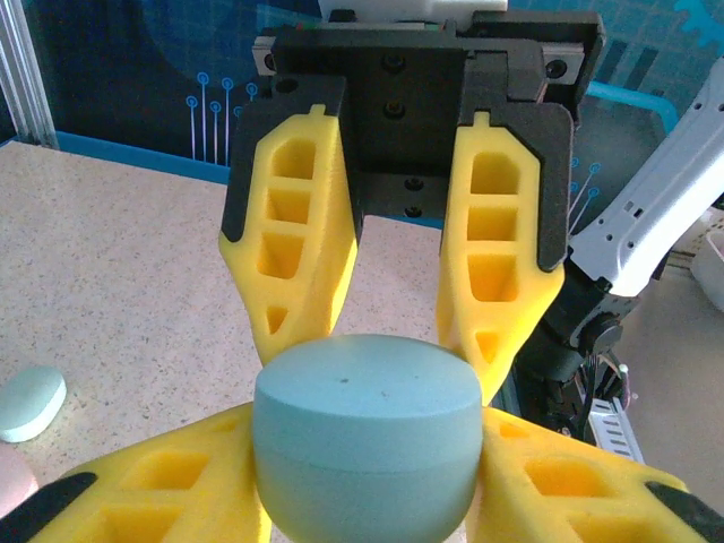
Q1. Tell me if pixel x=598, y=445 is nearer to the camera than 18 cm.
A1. No.

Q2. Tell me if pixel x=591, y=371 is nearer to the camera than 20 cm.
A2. No.

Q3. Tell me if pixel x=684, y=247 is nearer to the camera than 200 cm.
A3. Yes.

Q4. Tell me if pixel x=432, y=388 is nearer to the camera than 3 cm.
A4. No.

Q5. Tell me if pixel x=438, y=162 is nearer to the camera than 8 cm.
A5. No.

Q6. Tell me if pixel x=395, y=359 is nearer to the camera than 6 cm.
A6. No.

